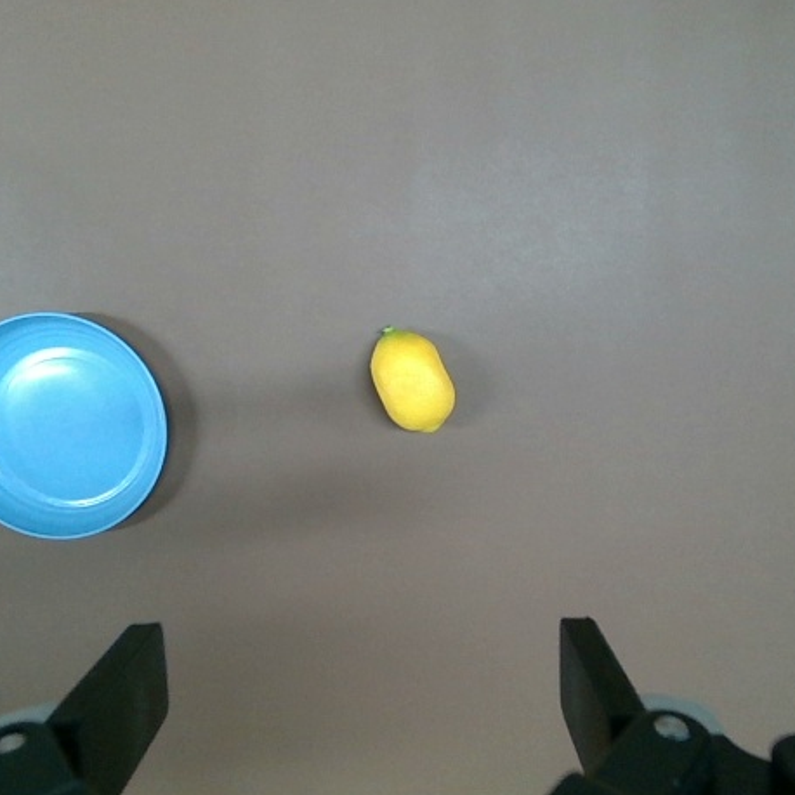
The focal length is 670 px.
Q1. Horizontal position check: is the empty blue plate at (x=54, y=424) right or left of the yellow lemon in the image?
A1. left

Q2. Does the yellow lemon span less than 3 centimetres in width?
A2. no

